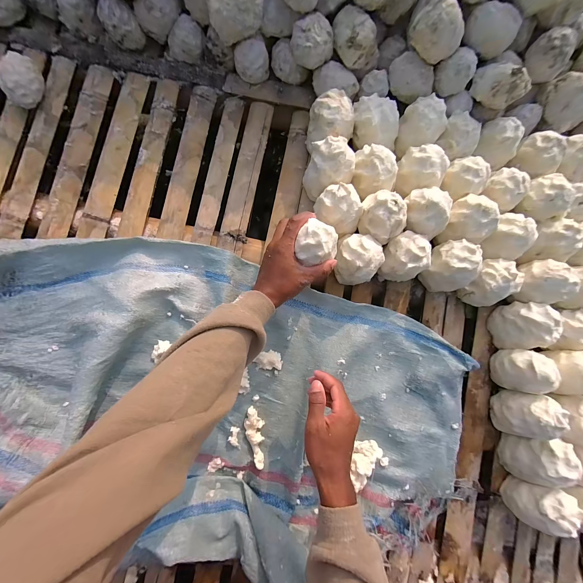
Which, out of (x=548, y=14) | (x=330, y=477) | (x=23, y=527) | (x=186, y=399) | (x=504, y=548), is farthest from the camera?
(x=504, y=548)

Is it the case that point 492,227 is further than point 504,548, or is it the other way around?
point 504,548

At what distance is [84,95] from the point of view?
0.527 meters

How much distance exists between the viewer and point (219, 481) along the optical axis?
47.5 centimetres

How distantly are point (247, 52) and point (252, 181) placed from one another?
22.0cm

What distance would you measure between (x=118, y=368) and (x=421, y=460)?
0.589 m

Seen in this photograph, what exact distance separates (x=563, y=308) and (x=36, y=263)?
0.980m

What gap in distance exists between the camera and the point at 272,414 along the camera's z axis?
1.648 feet

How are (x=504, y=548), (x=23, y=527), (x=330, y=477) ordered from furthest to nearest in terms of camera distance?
(x=504, y=548), (x=330, y=477), (x=23, y=527)

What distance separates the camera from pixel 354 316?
1.715ft

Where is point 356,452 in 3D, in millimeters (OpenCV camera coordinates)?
(121, 300, 493)

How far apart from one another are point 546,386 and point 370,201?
43.2 centimetres

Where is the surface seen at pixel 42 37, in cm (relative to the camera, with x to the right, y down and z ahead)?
(-48.6, -49.4, 51.4)

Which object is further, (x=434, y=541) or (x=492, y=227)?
(x=434, y=541)

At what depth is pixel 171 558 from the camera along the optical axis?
0.394m

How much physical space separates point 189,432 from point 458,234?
528 mm

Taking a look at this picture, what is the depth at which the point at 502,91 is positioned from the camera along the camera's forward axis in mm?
459

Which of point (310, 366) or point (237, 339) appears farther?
point (310, 366)

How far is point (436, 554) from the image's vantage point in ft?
1.719

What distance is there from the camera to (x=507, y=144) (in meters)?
0.485

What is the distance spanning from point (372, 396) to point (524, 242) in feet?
1.299

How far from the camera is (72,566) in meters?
0.161

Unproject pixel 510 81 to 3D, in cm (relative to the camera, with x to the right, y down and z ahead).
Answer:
(37.1, -35.5, 44.7)
